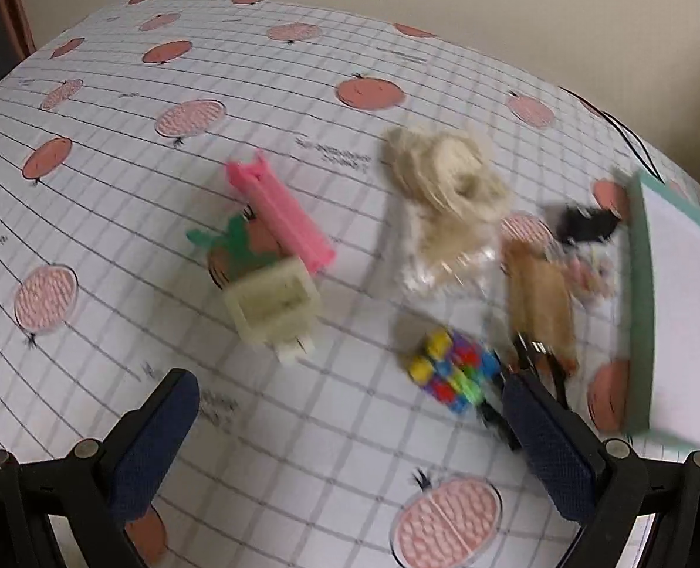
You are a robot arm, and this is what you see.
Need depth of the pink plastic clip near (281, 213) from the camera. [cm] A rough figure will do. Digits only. 23
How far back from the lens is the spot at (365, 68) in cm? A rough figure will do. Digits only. 36
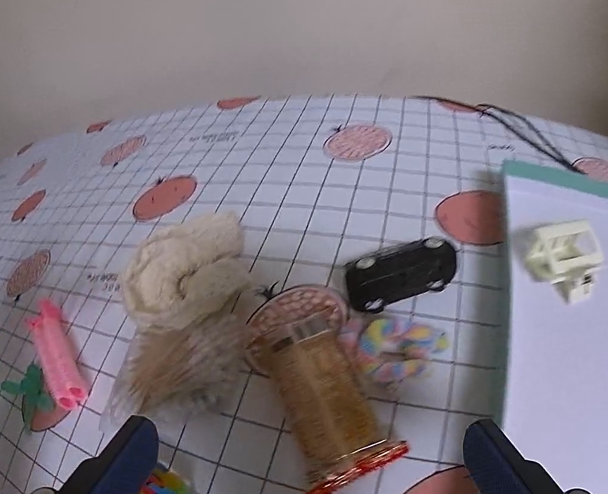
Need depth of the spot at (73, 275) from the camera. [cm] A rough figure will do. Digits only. 31
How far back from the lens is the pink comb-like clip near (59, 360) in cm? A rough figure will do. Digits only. 21
